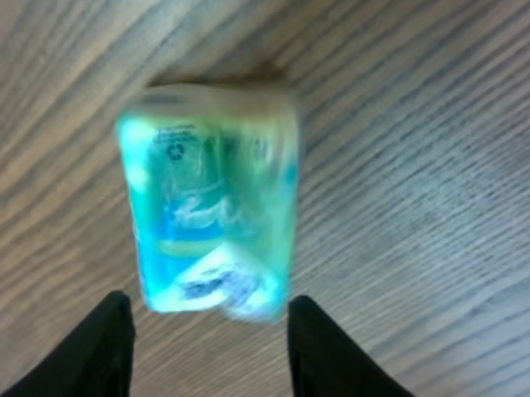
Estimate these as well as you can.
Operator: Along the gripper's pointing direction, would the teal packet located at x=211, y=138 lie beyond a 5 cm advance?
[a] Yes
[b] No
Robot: b
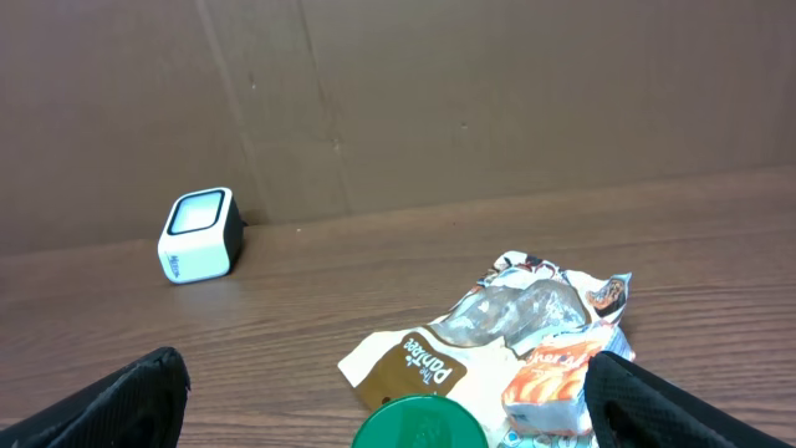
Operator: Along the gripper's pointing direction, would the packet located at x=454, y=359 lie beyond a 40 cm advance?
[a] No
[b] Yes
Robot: a
